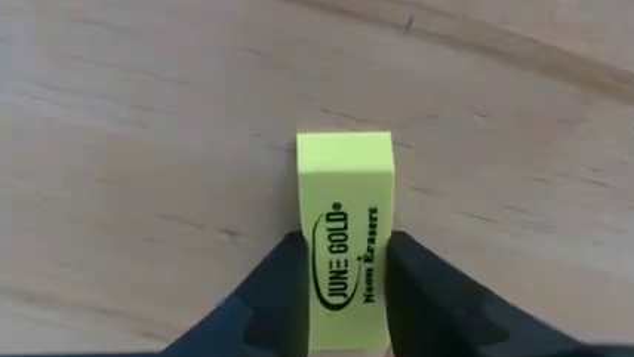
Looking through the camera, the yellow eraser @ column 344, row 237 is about 9cm away.
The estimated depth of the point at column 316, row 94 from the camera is 9cm.
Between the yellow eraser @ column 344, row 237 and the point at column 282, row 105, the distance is 3cm.
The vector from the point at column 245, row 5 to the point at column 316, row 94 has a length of 2cm.
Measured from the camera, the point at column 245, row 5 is 9cm away.
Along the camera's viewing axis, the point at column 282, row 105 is 9cm out.
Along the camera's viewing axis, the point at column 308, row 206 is 9cm out.
